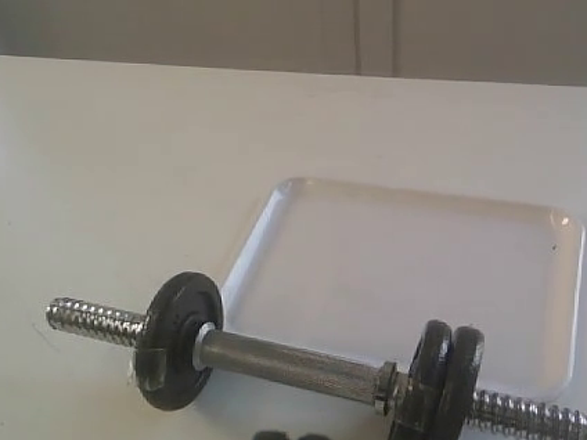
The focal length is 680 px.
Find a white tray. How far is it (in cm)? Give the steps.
Pixel: (344, 269)
Edges: (247, 242), (576, 310)
Apparent size = √((576 - 247)² + (310 - 242)²) = 336 px
True size ≈ 25.8 cm
Distance from the camera = focal length × true size / apparent size = 680 × 25.8 / 336 = 52.2 cm
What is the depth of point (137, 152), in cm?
68.8
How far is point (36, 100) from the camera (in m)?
0.78
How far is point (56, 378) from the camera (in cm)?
50.7
